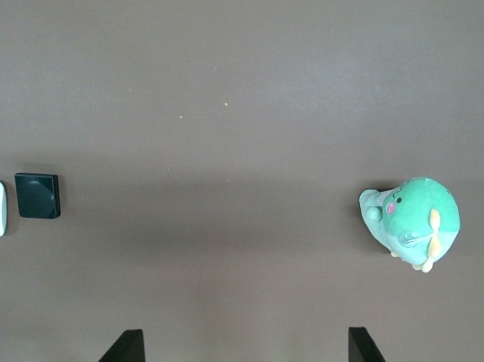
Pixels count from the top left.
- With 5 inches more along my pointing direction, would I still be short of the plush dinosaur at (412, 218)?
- Yes
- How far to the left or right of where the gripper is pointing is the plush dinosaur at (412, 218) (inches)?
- 8.1 inches to the right
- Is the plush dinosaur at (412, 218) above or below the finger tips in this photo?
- Above
